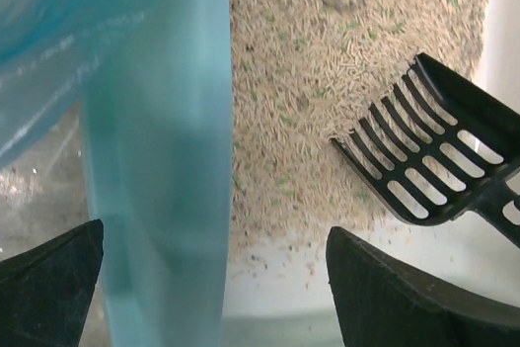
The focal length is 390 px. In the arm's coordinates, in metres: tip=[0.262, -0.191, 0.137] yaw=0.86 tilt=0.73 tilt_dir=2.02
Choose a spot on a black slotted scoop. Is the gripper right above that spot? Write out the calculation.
Black slotted scoop: pixel (409, 150)
Going straight down, the gripper lands at: (160, 171)
Gap right in the picture ≈ 0.171 m
Gap up in the picture ≈ 0.013 m
Picture right, in the arm's axes = (cos(yaw), sin(yaw)) = (cos(0.86), sin(0.86)) = (0.652, 0.758)
Picture up, in the arm's axes = (-sin(yaw), cos(yaw)) = (-0.758, 0.652)
Move = gap right × picture right + gap up × picture up = 0.171 × (0.652, 0.758) + 0.013 × (-0.758, 0.652) = (0.102, 0.138) m
Goal = tip + move = (0.262, -0.191) + (0.102, 0.138) = (0.364, -0.053) m
Distance to move = √(0.102² + 0.138²) = 0.172 m
Lined up (within 0.02 m)? 0.172 ≥ 0.02, so no
